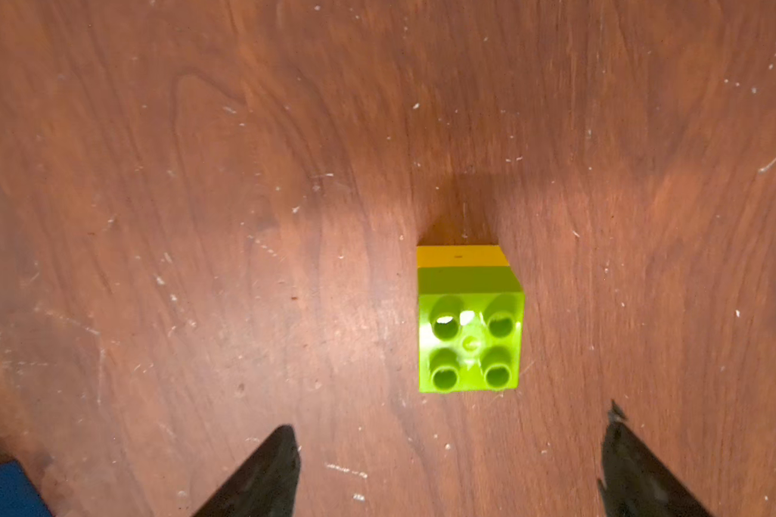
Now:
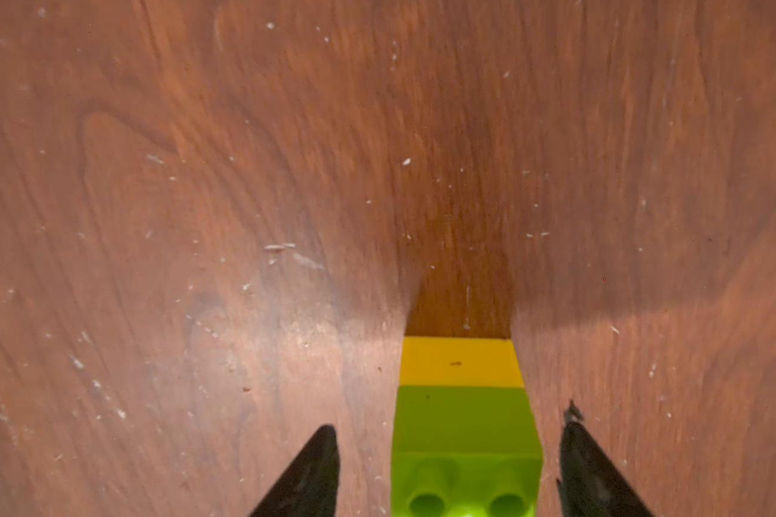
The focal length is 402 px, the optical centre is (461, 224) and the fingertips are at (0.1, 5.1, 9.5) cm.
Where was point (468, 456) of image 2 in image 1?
[471, 295]
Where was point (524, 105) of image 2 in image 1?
[499, 61]
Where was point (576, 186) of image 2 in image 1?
[540, 121]
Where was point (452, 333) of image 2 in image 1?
[453, 242]
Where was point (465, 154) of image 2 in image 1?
[458, 99]
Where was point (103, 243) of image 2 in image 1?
[186, 178]
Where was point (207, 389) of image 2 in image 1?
[262, 298]
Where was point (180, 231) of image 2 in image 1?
[246, 166]
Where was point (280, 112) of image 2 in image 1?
[323, 71]
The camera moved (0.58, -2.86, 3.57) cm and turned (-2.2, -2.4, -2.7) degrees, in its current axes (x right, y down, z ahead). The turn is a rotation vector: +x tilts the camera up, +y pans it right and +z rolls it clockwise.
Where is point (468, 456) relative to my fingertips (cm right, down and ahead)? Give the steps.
In image 1: (471, 295)
Lens distortion: small
With the camera's turn undone = (471, 295) rotated by (2.2, 2.4, 2.7) degrees = (485, 280)
Disparity in y = 280 - 456 = -176 px
Pixels from centre = 280 - 224 = 56 px
Depth = (focal length * move down - pixels from centre * move ahead) / disparity = (402 * (-2.86) - 56 * 3.57) / (-176) = (-1149.72 - 199.92) / (-176) = -1349.64 / (-176) = 7.7 cm
Right of the camera ~ 0.1 cm
Down from the camera ~ 4.1 cm
From the fingertips = (right, down, depth) - fingertips = (0.1, 4.1, 7.7) - (0.1, 5.1, 9.5) = (0.0, -1.0, -1.8) cm
Between the fingers? maybe
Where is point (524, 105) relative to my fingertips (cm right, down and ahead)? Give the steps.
In image 1: (499, 61)
Lens distortion: small, but non-square pixels can throw off triangulation
Depth by eye ~ 9.6 cm
Right of the camera ~ 1.5 cm
Down from the camera ~ -2.6 cm
From the fingertips = (right, down, depth) - fingertips = (1.5, -2.6, 9.6) - (0.1, 5.1, 9.5) = (1.4, -7.7, 0.1) cm
Between the fingers? no
